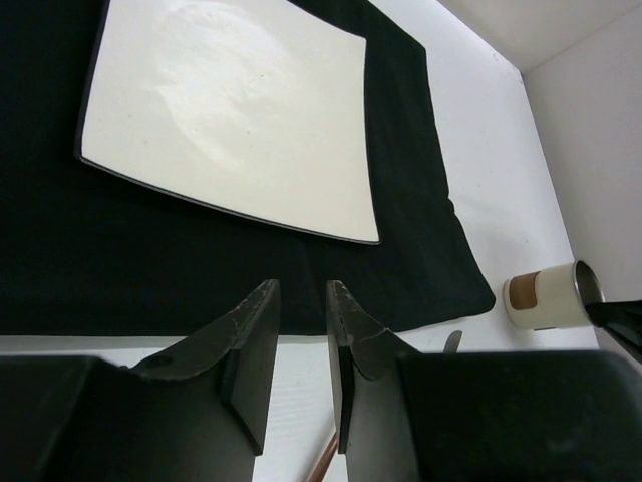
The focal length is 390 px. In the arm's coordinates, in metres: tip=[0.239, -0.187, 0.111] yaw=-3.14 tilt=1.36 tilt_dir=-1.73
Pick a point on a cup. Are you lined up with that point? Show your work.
Cup: at (547, 298)
Where the gripper would land if it went straight down: (207, 332)
Gap right in the image ~ 0.373 m
Gap up in the image ~ 0.077 m
Image right, in the arm's axes = (cos(yaw), sin(yaw)) = (cos(-3.14), sin(-3.14)) = (-1.000, -0.002)
Image up, in the arm's axes = (-sin(yaw), cos(yaw)) = (0.002, -1.000)
Move = gap right * image right + gap up * image up = 0.373 * (-1.000, -0.002) + 0.077 * (0.002, -1.000) = (-0.373, -0.078) m
New position = tip + move = (0.239, -0.187) + (-0.373, -0.078) = (-0.134, -0.265) m
Length of the move = sqrt((-0.373)**2 + (-0.078)**2) = 0.381 m
Lined up (within 0.02 m)? 0.381 >= 0.02, so no
